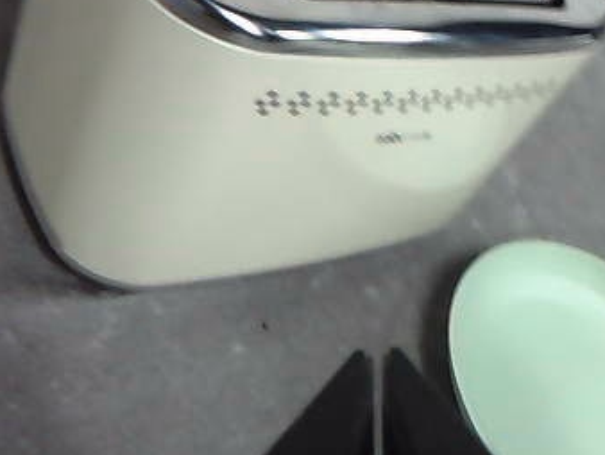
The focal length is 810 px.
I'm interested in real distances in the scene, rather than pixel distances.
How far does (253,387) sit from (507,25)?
20.7cm

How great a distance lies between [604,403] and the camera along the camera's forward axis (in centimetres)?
48.4

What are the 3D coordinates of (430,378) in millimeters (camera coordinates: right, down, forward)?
(70, 83, 447)

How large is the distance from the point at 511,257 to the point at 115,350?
250mm

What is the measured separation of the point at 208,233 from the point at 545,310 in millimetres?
249

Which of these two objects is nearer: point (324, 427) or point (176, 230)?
point (324, 427)

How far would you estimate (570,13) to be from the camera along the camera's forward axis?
1.205ft

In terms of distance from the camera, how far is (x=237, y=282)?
0.43 m

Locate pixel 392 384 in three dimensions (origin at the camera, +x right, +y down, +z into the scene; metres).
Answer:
(0.012, 0.021, 0.109)

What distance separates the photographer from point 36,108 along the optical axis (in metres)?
0.37

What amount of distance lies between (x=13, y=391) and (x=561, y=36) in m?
0.28

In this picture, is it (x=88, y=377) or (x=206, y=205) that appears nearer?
(x=206, y=205)

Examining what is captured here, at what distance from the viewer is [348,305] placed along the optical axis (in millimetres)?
455

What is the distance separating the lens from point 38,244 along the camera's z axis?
1.327 ft

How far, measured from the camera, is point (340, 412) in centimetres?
10.0

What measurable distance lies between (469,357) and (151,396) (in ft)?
0.59

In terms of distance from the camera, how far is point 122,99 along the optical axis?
30.8 cm

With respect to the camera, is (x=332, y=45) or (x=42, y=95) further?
(x=42, y=95)

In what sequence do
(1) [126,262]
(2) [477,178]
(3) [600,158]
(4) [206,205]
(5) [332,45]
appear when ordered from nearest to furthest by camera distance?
(5) [332,45] → (4) [206,205] → (1) [126,262] → (2) [477,178] → (3) [600,158]

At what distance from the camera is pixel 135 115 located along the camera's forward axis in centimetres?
30.9

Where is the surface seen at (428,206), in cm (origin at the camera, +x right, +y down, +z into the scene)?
(7.0, -1.1, 44.7)

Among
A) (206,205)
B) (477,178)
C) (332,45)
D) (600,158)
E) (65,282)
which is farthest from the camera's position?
(600,158)

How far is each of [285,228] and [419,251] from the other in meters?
0.14
